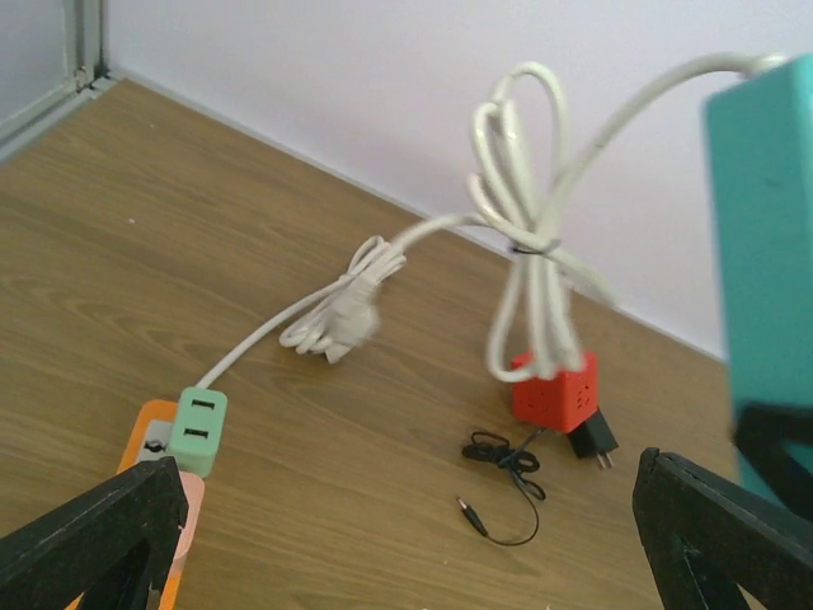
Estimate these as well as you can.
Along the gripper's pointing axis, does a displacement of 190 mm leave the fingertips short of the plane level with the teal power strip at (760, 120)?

no

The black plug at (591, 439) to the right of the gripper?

yes

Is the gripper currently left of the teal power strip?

yes

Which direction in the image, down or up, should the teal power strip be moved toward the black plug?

down

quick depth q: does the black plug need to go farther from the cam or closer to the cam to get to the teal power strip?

closer

